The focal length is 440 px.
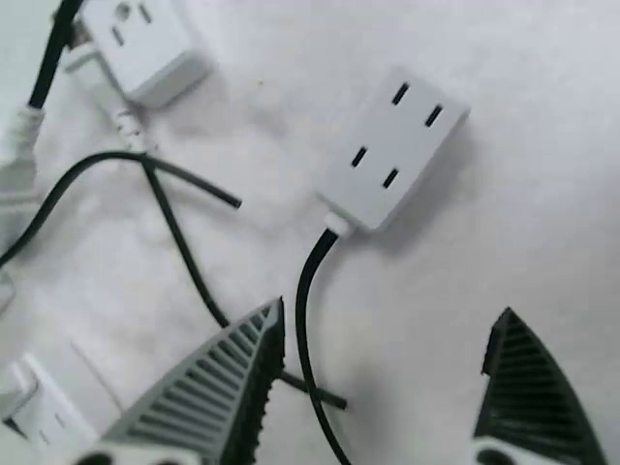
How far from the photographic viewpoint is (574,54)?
0.426 feet

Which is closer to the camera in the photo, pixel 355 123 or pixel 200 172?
pixel 355 123

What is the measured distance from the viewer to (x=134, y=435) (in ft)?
0.274

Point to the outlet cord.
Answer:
[301,320]

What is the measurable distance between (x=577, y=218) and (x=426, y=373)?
7.2 cm

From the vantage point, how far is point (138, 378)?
0.179m

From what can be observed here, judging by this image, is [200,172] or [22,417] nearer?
[200,172]

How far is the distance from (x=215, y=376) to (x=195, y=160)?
8.2 cm

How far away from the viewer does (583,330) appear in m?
0.146

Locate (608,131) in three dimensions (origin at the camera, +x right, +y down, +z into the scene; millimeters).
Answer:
(93, -29, 133)

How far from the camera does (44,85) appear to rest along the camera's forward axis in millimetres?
139

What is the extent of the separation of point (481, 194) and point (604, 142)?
38 mm

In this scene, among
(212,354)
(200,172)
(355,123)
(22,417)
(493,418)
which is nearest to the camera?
(493,418)

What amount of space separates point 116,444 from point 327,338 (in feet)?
0.303

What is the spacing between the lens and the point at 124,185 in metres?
0.161

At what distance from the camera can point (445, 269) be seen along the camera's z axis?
0.489 feet

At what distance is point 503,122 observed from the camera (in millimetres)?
137

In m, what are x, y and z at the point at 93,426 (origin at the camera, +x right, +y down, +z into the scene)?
(-0.079, 0.077, 0.170)
